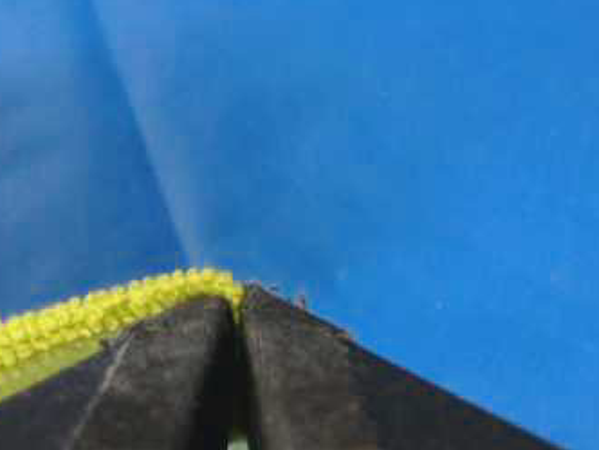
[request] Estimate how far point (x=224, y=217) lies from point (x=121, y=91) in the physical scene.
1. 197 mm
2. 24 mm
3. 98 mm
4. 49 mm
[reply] 4
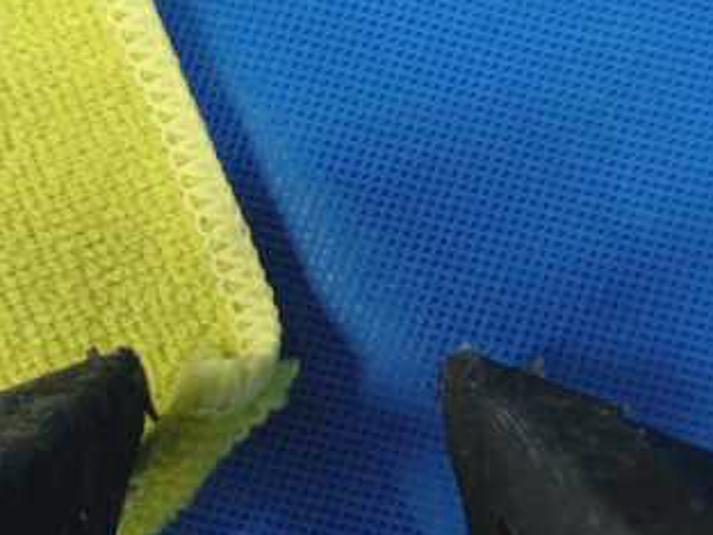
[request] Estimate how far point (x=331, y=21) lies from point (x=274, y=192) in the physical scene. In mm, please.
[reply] 23 mm
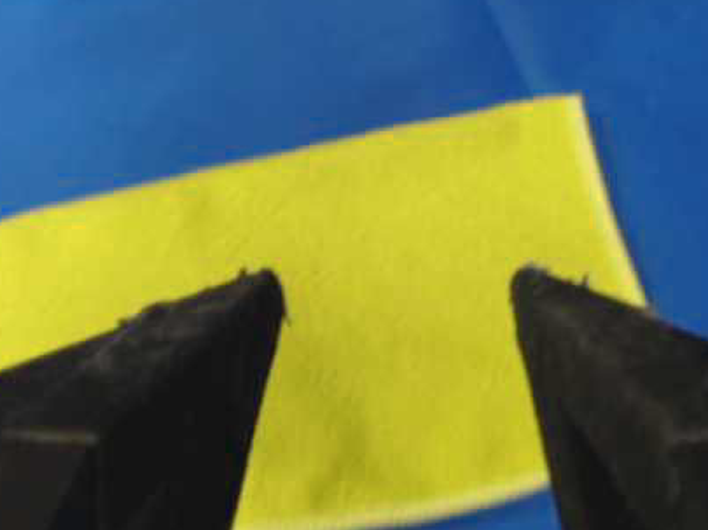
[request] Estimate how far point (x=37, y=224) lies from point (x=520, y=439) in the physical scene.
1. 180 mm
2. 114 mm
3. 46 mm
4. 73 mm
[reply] 1
